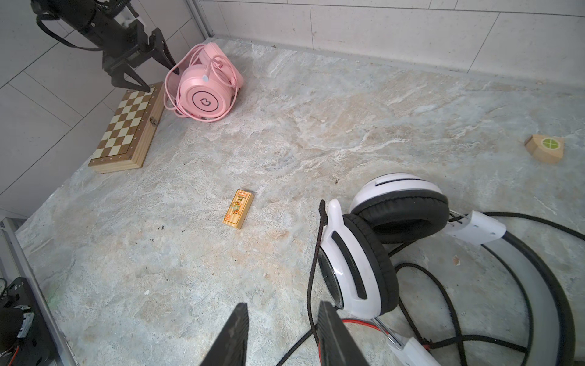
> If this photo is mirrored horizontally, which side of the small yellow block at (x=238, y=209) will the white-and-black headphones at (x=358, y=263) be on, right or left?
left
> Seen by the camera, which item is not farther right, the small yellow block at (x=238, y=209) or the white-and-black headphones at (x=358, y=263)?
the small yellow block
